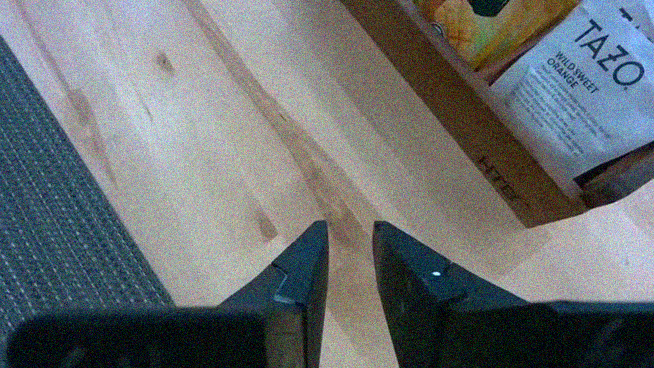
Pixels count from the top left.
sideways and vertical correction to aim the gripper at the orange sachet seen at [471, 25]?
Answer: 0.067 meters right and 0.073 meters up should do it.
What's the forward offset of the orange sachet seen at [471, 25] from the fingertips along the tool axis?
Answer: 0.098 meters or so.
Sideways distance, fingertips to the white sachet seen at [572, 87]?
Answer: 0.106 meters right or so.
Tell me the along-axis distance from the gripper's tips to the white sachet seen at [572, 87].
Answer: That'd be 0.065 meters.
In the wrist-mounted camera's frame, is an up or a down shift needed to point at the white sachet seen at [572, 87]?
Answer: Up in the wrist-cam view.
